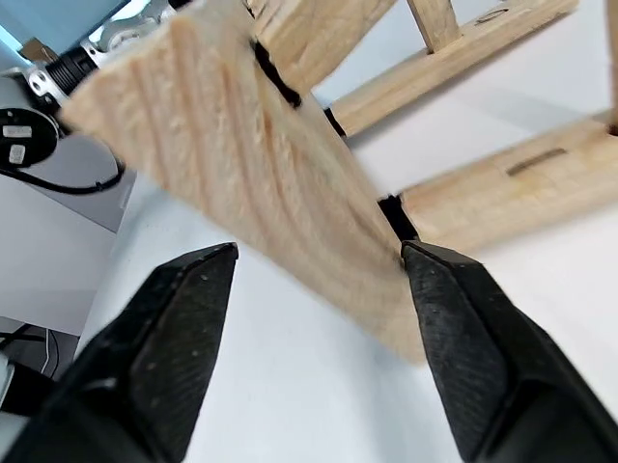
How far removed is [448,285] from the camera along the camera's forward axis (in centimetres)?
6.8

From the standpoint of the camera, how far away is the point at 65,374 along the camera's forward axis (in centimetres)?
5.1

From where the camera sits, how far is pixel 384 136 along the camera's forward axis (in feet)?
0.823

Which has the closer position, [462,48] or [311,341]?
[311,341]

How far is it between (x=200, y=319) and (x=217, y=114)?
0.159 feet

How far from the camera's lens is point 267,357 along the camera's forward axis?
17.2 centimetres

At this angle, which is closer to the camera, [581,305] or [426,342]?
[426,342]

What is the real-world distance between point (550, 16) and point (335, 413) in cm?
33.4

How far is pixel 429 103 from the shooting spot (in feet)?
0.818

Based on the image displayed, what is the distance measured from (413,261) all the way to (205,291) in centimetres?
5.8

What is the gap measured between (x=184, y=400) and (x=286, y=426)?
9.7 centimetres

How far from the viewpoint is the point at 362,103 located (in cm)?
25.3

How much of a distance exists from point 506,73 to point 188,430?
0.295 meters

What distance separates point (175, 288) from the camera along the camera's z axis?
64mm

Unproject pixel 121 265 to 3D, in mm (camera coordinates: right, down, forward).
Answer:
(-237, 28, 360)

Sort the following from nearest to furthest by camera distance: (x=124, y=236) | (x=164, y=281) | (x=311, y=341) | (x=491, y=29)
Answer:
(x=164, y=281) < (x=311, y=341) < (x=491, y=29) < (x=124, y=236)

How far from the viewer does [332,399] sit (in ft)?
0.461

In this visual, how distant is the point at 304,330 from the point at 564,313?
121mm

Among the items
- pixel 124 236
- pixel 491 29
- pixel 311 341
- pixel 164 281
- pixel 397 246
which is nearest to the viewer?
pixel 164 281

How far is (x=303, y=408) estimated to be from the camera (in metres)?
0.144

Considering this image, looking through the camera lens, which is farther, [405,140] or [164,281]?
[405,140]

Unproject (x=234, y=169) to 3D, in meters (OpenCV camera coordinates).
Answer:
(-0.020, -0.018, 0.071)

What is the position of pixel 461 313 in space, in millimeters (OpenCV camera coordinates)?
(31, 15, 62)
